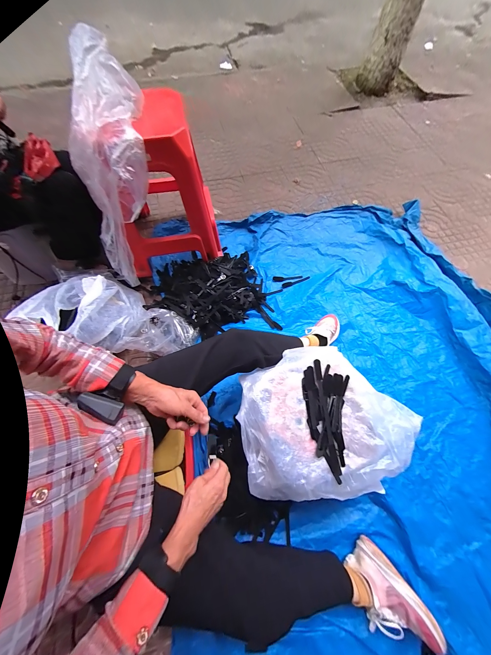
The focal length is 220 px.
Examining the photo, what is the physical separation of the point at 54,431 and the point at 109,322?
23.88 inches

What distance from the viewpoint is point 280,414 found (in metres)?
0.563

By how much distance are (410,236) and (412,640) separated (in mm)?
1453

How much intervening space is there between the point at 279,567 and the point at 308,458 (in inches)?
9.23

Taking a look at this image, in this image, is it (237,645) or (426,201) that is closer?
(237,645)

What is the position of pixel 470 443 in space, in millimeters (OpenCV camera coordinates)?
(782, 402, 780)

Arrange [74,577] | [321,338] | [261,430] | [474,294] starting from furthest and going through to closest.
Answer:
[474,294] → [321,338] → [261,430] → [74,577]

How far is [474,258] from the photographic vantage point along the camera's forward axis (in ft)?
3.766

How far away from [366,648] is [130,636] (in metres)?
0.726

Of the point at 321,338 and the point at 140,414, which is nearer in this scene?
the point at 140,414

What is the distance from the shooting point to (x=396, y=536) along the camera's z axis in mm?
671

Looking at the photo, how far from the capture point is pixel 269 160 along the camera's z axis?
56.18 inches

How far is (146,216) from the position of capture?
116.0cm

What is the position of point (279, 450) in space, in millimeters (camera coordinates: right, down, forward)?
(80, 287, 524)

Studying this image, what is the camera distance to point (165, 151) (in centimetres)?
66.4

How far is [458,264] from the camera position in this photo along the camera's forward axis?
3.629 feet

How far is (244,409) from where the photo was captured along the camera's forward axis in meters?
0.571

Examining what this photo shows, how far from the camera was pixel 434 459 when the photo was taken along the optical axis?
0.751m

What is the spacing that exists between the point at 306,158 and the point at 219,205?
2.303 feet

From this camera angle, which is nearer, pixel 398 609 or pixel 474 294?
pixel 398 609

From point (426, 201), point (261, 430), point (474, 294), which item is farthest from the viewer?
point (426, 201)

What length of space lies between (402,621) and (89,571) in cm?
75.0

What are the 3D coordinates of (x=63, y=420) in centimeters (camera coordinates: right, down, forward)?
(-19.6, 10.0, 24.2)
